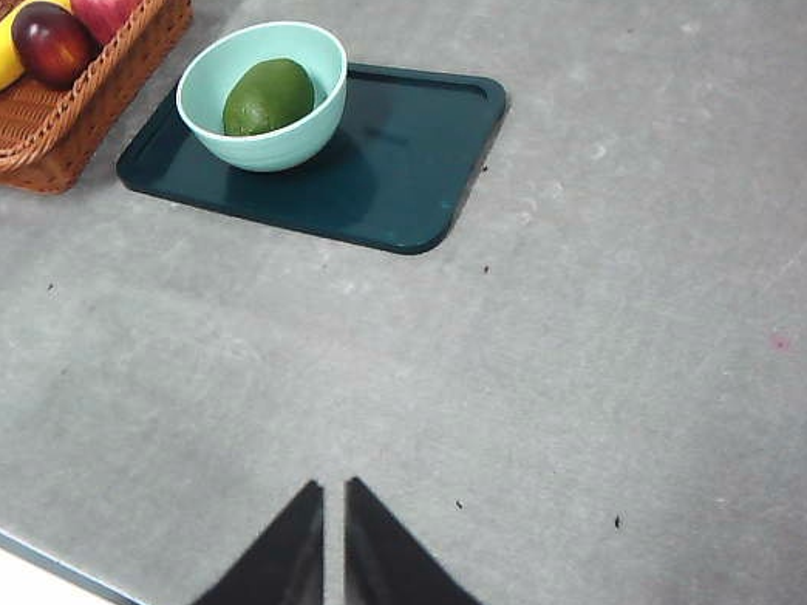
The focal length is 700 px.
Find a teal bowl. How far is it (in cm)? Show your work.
Location: (206, 82)
Edges: (177, 96), (345, 96)
Apparent size = 345 − 177 = 168 px
Actual size ≈ 11.4 cm
Distance = focal length × actual size ÷ apparent size = 700 × 11.4 ÷ 168 = 47.5 cm
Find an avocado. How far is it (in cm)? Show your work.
Location: (272, 96)
Edges: (224, 110), (309, 82)
Apparent size = √((309 − 224)² + (110 − 82)²) = 89 px
Actual size ≈ 6.1 cm
Distance = focal length × actual size ÷ apparent size = 700 × 6.1 ÷ 89 = 48.0 cm
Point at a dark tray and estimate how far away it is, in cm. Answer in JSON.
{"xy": [385, 183], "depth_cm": 47.9}
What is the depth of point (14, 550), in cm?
38.8
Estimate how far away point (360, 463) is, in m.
0.376
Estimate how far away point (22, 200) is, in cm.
54.8
